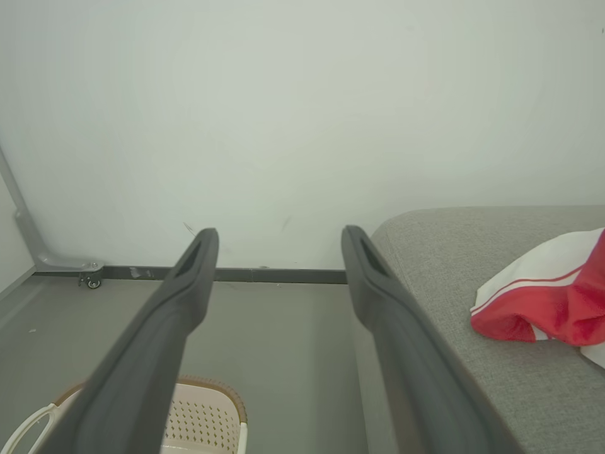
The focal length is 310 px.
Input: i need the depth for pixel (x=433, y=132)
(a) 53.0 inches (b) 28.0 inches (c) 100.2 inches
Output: b
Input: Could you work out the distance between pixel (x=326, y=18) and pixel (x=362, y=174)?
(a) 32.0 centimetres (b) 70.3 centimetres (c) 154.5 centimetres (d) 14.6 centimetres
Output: a
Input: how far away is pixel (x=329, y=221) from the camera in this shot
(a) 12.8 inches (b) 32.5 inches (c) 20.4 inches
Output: b
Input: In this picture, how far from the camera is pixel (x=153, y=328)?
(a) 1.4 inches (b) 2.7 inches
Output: b
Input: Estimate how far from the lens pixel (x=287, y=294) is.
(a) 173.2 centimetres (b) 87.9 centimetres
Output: b
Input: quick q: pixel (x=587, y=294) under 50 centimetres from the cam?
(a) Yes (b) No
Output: a
